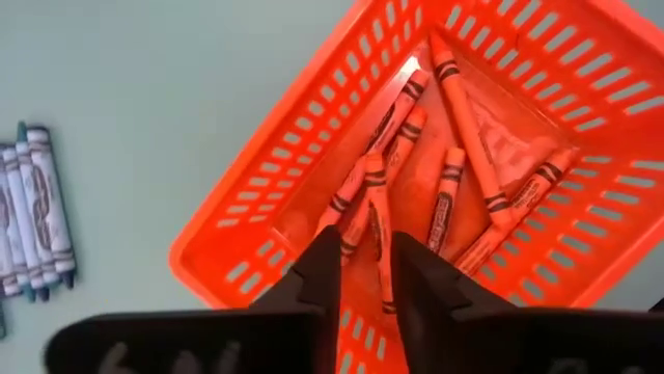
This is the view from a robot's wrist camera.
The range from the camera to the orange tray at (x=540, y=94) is 138 millimetres.
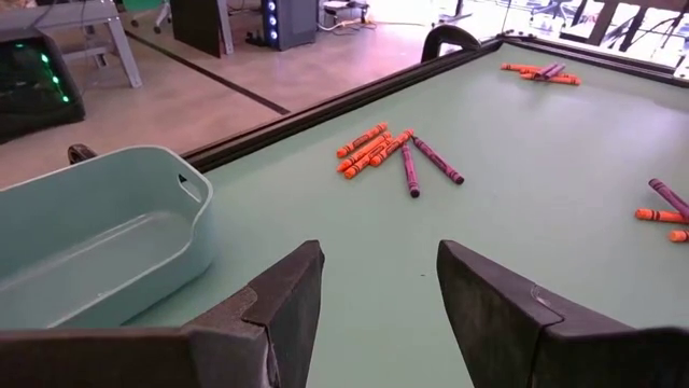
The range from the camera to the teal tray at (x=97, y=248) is 261 millimetres.
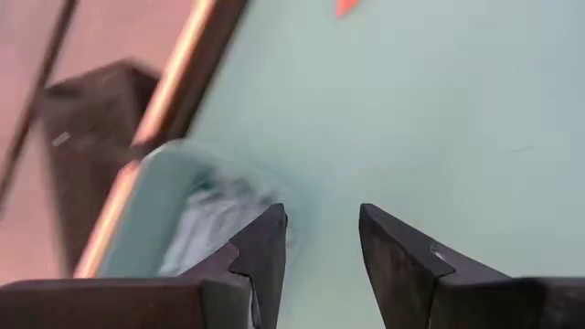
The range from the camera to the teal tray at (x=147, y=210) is 191 millimetres.
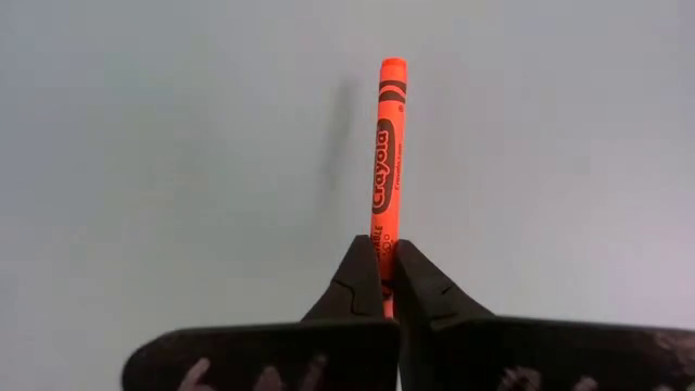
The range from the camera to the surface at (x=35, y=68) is 101 millimetres.
